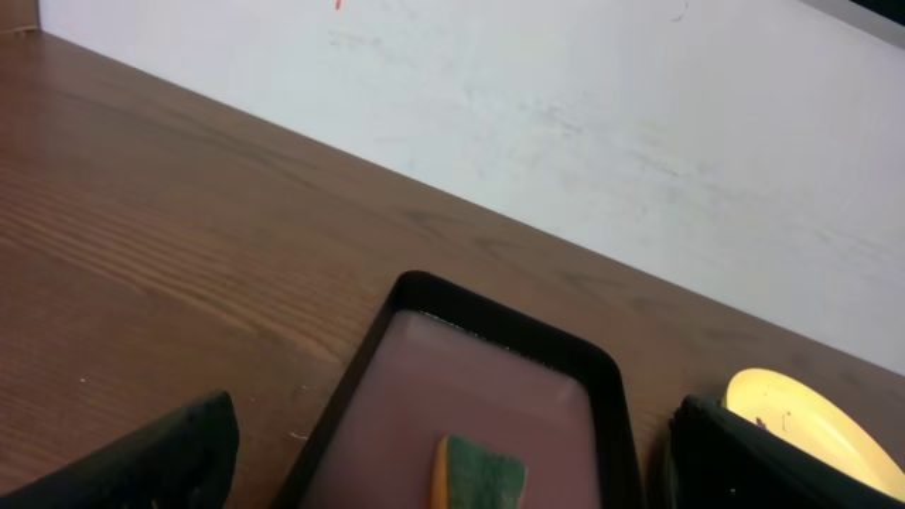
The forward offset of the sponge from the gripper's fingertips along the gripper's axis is 0.10 m.
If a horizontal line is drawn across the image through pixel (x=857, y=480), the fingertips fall above it.
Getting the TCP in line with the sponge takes 0.01 m right and 0.14 m down.
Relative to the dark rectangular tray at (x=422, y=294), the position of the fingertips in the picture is lower.
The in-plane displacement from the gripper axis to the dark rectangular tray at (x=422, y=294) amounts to 0.03 m left and 0.12 m down.
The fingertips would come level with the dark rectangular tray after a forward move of 0.25 m.
